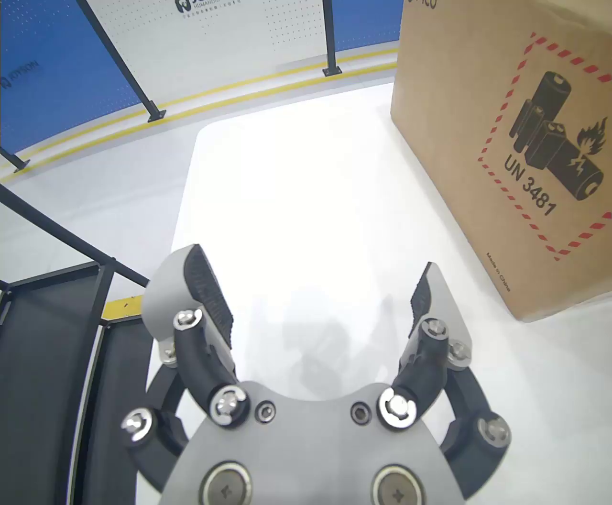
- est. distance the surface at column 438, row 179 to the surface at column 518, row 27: 14.1 centimetres
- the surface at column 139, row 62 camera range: 151.5 centimetres
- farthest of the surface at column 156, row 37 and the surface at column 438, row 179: the surface at column 156, row 37
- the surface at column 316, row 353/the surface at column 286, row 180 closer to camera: the surface at column 316, row 353
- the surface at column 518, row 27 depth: 10.7 centimetres
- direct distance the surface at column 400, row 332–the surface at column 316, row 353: 6.5 centimetres
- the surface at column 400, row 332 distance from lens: 17.2 centimetres
